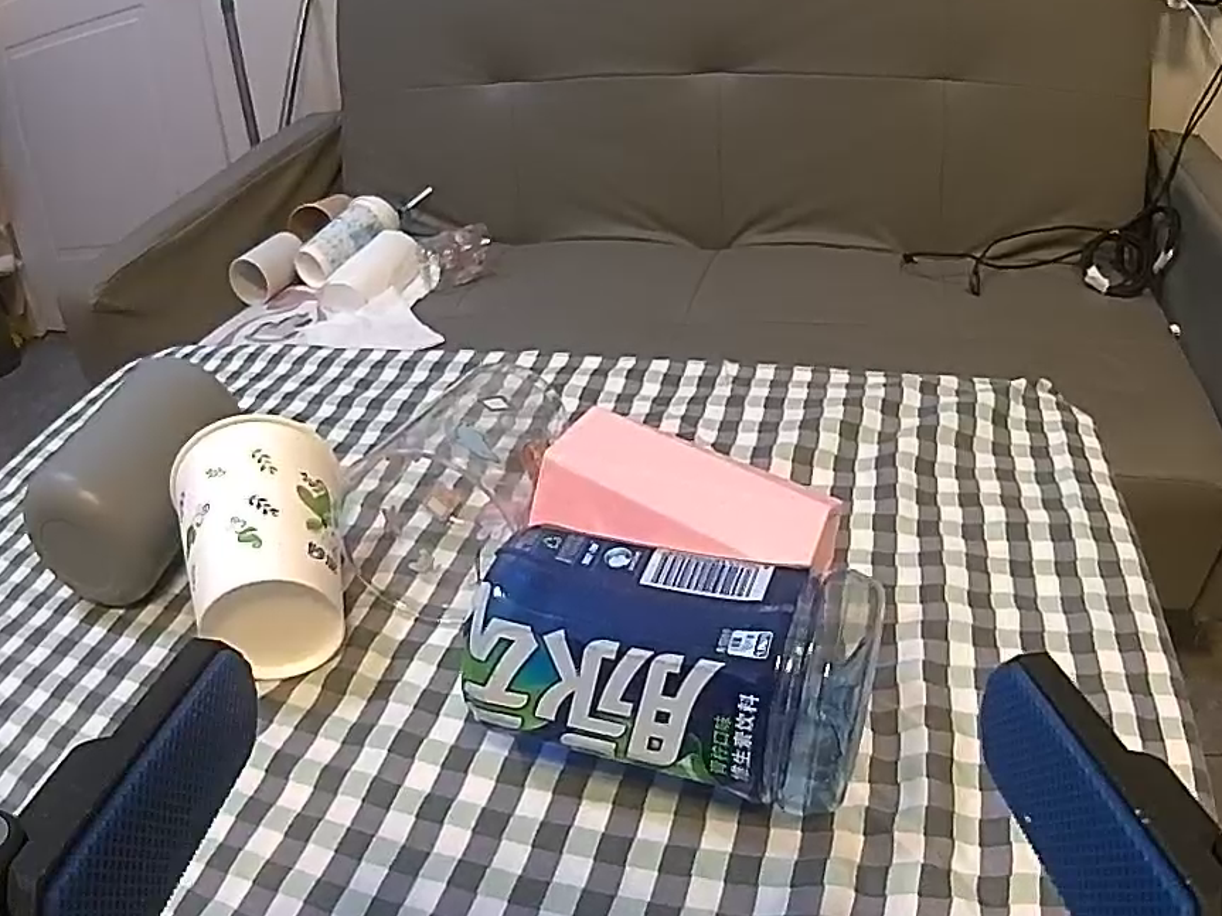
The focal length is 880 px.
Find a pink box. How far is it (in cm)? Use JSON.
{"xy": [626, 479], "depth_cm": 28.9}
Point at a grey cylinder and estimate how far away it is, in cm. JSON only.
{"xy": [99, 518], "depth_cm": 29.6}
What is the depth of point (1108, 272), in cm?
95.4
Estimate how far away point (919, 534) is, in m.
0.335
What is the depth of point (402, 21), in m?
1.168
